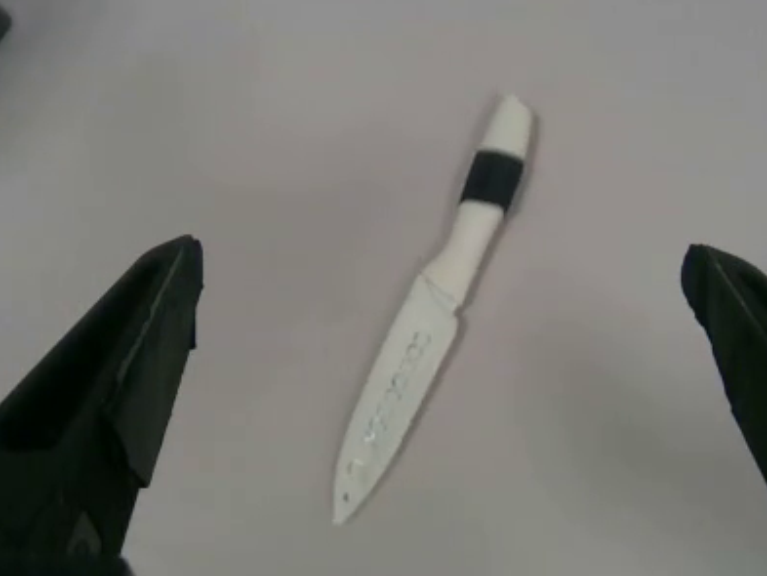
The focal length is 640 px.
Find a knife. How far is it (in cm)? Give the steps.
Location: (438, 307)
Opposite edges: (333, 520), (530, 110)
Size in the image = sqrt((530 - 333)^2 + (520 - 110)^2) = 455 px
Physical size ≈ 22.3 cm
Distance = focal length * physical size / size in the image = 640 * 22.3 / 455 = 31.4 cm
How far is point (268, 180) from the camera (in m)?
0.347
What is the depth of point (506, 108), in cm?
32.1
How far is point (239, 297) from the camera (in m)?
0.335
